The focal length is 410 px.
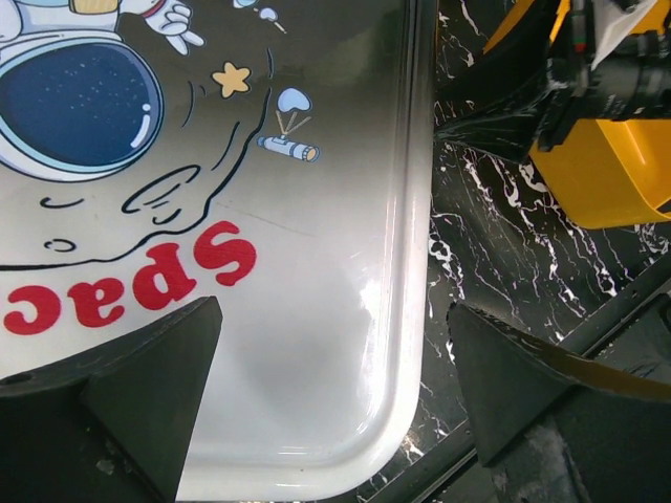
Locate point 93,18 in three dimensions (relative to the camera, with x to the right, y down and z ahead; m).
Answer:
(-0.117, -0.114, 0.195)

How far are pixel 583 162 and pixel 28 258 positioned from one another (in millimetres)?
507

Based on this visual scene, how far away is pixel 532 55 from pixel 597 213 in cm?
24.9

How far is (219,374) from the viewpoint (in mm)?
183

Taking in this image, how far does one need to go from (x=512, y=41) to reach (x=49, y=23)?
303 millimetres

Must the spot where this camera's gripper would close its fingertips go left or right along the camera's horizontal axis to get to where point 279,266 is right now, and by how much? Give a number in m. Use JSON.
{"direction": "left", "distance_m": 0.026}

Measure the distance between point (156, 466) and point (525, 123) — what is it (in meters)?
0.327

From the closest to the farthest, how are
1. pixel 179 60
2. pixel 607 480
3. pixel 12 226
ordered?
pixel 607 480 < pixel 12 226 < pixel 179 60

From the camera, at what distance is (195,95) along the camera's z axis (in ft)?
0.657

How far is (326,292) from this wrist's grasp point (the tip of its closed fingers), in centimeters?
5.0

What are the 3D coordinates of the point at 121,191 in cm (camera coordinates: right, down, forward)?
(-9.9, -2.9, 18.5)

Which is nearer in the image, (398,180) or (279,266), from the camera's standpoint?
(279,266)

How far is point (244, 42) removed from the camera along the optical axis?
8.28 inches

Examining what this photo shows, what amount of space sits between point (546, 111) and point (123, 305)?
0.292 metres

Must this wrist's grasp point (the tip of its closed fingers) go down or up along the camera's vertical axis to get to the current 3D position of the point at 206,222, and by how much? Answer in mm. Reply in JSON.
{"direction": "up", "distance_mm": 35}

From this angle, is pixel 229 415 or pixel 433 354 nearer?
pixel 229 415

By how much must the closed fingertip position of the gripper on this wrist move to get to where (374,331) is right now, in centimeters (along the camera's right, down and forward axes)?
(2.0, 1.8, 5.2)

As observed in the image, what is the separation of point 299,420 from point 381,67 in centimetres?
18.9

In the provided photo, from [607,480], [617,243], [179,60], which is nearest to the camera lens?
[607,480]

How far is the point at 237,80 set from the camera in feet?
0.677

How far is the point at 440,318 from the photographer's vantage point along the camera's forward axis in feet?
1.528

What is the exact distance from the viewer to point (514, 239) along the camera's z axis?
506 millimetres

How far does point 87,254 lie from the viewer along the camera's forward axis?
178 millimetres

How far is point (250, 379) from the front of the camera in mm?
185

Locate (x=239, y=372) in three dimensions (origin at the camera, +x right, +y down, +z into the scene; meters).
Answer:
(-0.044, 0.053, 0.185)

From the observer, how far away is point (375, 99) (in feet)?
0.726

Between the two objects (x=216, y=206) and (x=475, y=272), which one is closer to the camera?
(x=216, y=206)
